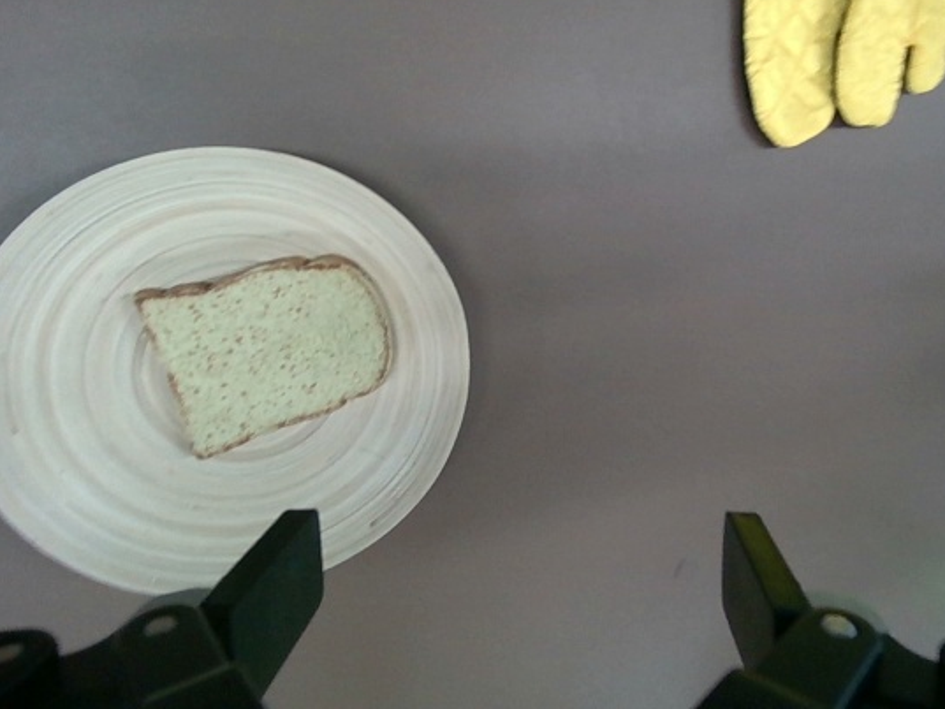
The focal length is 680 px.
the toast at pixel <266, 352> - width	14.2 cm
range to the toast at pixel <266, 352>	45.3 cm
